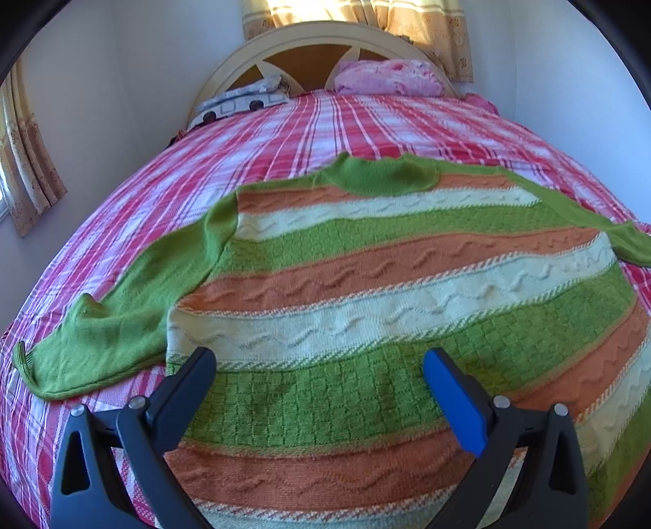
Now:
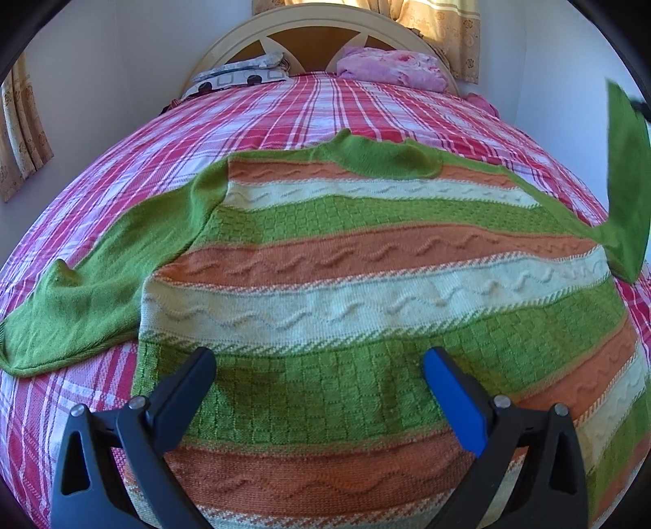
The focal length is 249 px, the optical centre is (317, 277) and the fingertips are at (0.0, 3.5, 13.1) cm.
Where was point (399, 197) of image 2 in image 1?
[397, 213]
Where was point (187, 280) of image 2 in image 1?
[207, 309]
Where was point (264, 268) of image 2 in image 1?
[275, 293]
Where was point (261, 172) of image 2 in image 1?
[268, 202]
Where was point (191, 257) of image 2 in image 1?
[209, 287]
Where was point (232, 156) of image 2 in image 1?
[240, 189]
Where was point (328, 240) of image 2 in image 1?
[331, 262]
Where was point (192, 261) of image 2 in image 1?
[210, 291]
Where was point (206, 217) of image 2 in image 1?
[220, 250]
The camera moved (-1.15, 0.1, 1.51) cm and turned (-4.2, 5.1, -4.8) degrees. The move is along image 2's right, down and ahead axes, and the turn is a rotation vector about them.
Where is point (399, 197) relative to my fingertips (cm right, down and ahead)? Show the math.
Same point in image 1: (397, 213)
Lens distortion: small
Without the rotation = (397, 213) rotated by (4.2, -5.1, 4.8) degrees = (380, 201)
Parallax in x = 380 - 399 = -19 px
Pixels from centre = 380 - 317 = 63 px
Depth = (focal length * move right - pixels from centre * move ahead) / parallax = (249 * (-1.15) - 63 * 1.51) / (-19) = (-286.35 - 95.13) / (-19) = -381.48 / (-19) = 20.1 cm
Right of the camera ≈ 7.2 cm
Down from the camera ≈ -7.0 cm
From the fingertips = (right, down, depth) - fingertips = (7.2, -7.0, 20.1) - (0.0, 3.5, 13.1) = (7.2, -10.5, 7.0) cm
Is that point where the fingertips would close? no
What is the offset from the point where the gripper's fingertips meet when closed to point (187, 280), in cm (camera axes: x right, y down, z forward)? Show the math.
Same point in image 1: (207, 309)
Lens distortion: too large to triangulate
Estimated depth ≈ 13.7 cm
Right of the camera ≈ -7.9 cm
Down from the camera ≈ 0.2 cm
From the fingertips = (right, down, depth) - fingertips = (-7.9, 0.2, 13.7) - (0.0, 3.5, 13.1) = (-7.9, -3.3, 0.6) cm
Is that point where the fingertips would close? no
